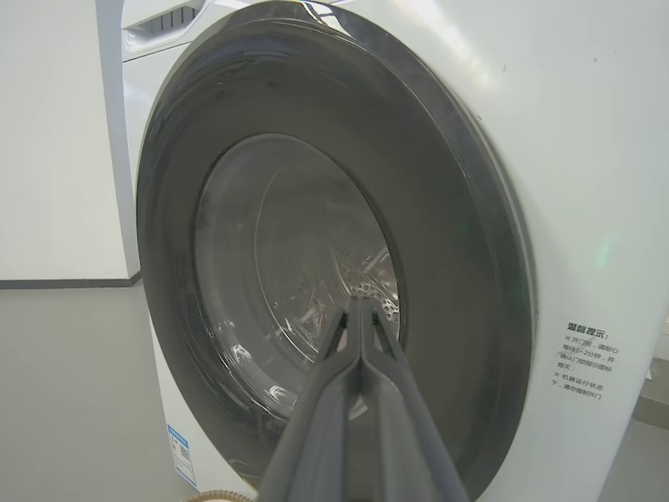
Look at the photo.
Tell me if point (x=200, y=325) is nearer to the camera than 40 in.
Yes.
For point (x=17, y=436) and point (x=465, y=134), which is farther from the camera?
Point (x=17, y=436) is further away.
How far is point (x=133, y=339) from me, looking through this camera?
42.3 in, roughly.
